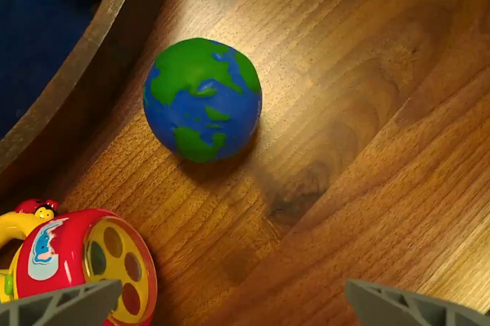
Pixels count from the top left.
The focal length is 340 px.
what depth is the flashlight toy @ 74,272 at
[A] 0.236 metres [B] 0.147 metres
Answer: [B] 0.147 metres
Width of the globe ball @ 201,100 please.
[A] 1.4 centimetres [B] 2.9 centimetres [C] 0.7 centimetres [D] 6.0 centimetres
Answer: [D] 6.0 centimetres
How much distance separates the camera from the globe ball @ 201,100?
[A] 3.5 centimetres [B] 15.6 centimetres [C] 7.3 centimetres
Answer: [B] 15.6 centimetres
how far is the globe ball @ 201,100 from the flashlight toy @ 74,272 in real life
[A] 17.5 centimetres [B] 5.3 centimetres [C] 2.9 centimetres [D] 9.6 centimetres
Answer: [D] 9.6 centimetres
